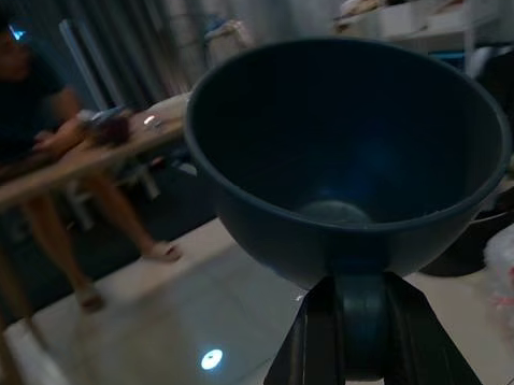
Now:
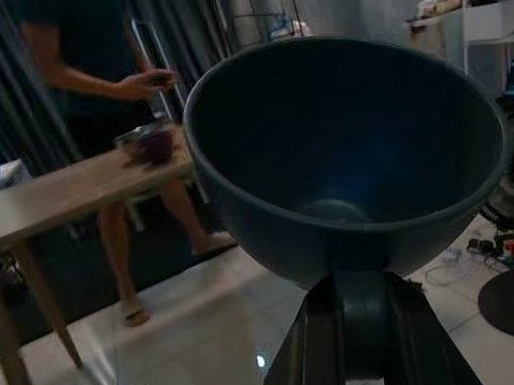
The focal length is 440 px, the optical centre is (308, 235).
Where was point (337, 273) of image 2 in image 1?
on the gripper
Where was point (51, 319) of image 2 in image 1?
[18, 307]
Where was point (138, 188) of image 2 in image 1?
[105, 163]
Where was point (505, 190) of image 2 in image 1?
hidden
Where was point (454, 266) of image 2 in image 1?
hidden
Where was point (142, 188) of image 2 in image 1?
[108, 163]
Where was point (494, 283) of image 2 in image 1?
hidden
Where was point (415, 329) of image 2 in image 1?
on the gripper
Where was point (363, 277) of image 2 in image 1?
on the gripper
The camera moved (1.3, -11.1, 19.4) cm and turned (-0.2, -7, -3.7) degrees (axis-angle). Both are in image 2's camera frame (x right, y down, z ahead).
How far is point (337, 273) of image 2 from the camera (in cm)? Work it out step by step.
Match in image 1: it moves with the camera, so can't triangulate
Depth ≈ 9.6 cm
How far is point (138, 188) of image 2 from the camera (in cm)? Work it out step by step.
Match in image 1: (105, 163)
Lens distortion: small
With the camera's turn undone = (105, 163) rotated by (0.2, 7, 3.7) degrees = (172, 154)
Parallax in x = 172 - 138 = 34 px
Pixels from centre = 172 - 308 = -136 px
Depth = (focal length · move right - pixels from centre · move ahead) / parallax = (440 · 1.3 - (-136) · 19.4) / 34 = (572 - (-2638.4)) / 34 = 3210.4 / 34 = 94.4 cm
